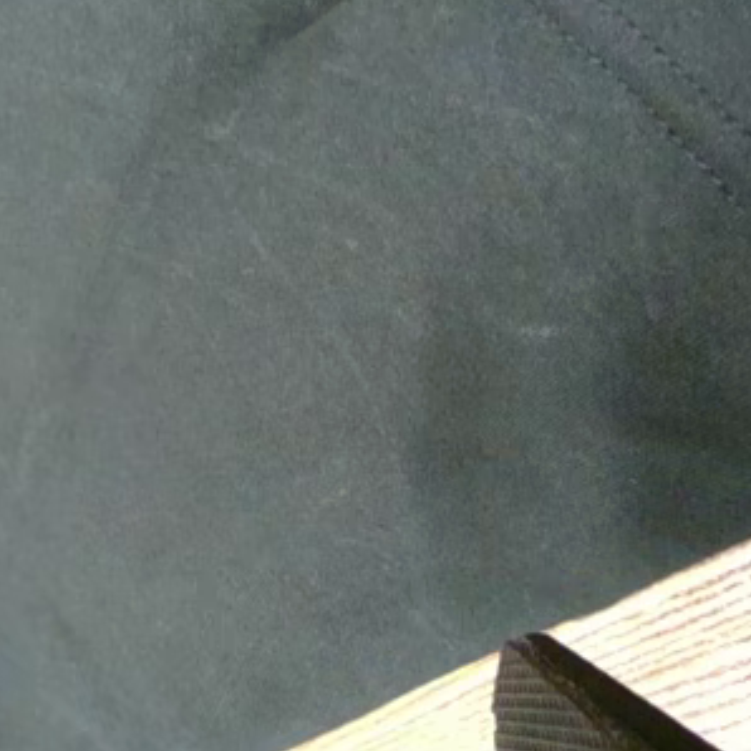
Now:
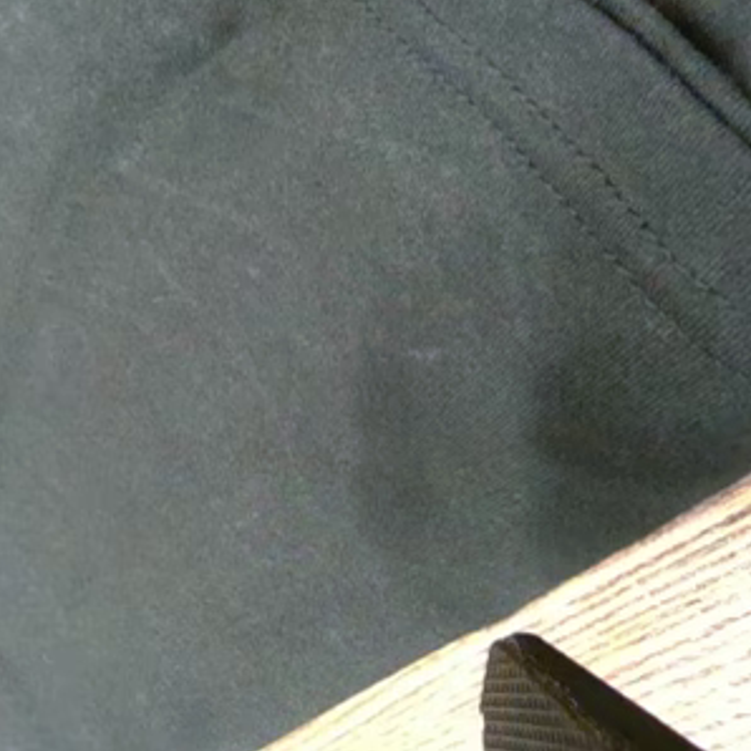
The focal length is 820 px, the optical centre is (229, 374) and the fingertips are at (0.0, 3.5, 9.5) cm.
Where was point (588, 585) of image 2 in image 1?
[695, 578]
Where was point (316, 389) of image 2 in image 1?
[413, 365]
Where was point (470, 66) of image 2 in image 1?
[606, 27]
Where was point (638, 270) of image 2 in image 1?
out of view
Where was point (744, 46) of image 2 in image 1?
out of view
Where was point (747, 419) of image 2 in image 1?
out of view
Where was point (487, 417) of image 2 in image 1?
[606, 398]
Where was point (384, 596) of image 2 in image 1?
[475, 579]
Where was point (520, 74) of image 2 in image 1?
[664, 34]
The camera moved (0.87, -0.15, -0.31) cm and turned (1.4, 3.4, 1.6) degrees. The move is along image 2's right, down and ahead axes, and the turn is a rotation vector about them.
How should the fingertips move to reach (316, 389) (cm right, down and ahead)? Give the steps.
Same point in image 1: (413, 365)
Lens distortion: small
Corrected for the turn = (413, 365) rotated by (-1.4, -3.4, -1.6) degrees = (362, 381)
Shift in x = 362 - 316 = 46 px
Pixels from centre = 362 - 229 = 133 px
Depth = (focal length * move right - pixels from centre * move ahead) / shift = (820 * 0.87 - 133 * (-0.31)) / 46 = (713.4 - (-41.23)) / 46 = 754.63 / 46 = 16.4 cm
Right of the camera = (x - centre x) * depth / focal length = (316 - 229) * 16.4 / 820 = 1.7 cm
Down from the camera = (y - centre y) * depth / focal length = (389 - 374) * 16.4 / 820 = 0.3 cm
Offset = (right, down, depth) - fingertips = (1.7, 0.3, 16.4) - (0.0, 3.5, 9.5) = (1.7, -3.2, 6.9) cm
Between the fingers? no
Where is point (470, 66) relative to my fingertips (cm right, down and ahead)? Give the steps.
Same point in image 1: (606, 27)
Lens distortion: small
Corrected for the turn = (606, 27) rotated by (-1.4, -3.4, -1.6) degrees = (536, 49)
Shift in x = 536 - 470 = 66 px
Pixels from centre = 536 - 229 = 307 px
Depth = (focal length * move right - pixels from centre * move ahead) / shift = (820 * 0.87 - 307 * (-0.31)) / 66 = (713.4 - (-95.17)) / 66 = 808.57 / 66 = 12.3 cm
Right of the camera = (x - centre x) * depth / focal length = (470 - 229) * 12.3 / 820 = 3.6 cm
Down from the camera = (y - centre y) * depth / focal length = (66 - 374) * 12.3 / 820 = -4.6 cm
Offset = (right, down, depth) - fingertips = (3.6, -4.6, 12.3) - (0.0, 3.5, 9.5) = (3.6, -8.1, 2.8) cm
Between the fingers? no
